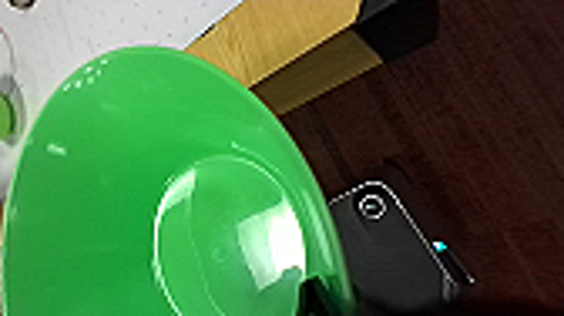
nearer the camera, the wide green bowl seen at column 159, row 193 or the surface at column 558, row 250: The wide green bowl seen at column 159, row 193.
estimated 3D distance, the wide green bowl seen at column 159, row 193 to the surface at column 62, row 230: 0.056 metres.
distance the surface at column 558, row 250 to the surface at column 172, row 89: 1.036 metres.
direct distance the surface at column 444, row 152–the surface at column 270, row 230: 0.857 metres.
